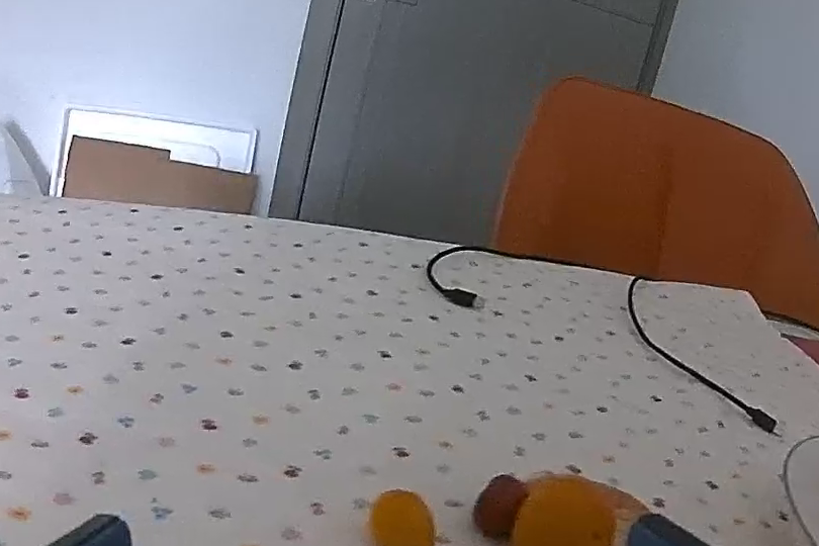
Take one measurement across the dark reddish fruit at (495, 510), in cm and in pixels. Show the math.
True span ~ 2.8 cm
Edges: (484, 535), (512, 475)
Apparent span = sqrt((512 - 484)**2 + (535 - 475)**2) = 66 px
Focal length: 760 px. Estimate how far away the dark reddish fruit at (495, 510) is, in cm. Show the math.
Distance from the camera = focal length * true span / apparent span = 760 * 2.8 / 66 = 32.2 cm
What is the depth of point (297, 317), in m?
0.456
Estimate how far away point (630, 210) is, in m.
0.864
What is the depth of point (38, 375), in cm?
34.1
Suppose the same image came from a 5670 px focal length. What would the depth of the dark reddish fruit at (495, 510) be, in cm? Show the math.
Distance from the camera = focal length * true span / apparent span = 5670 * 2.8 / 66 = 240.5 cm
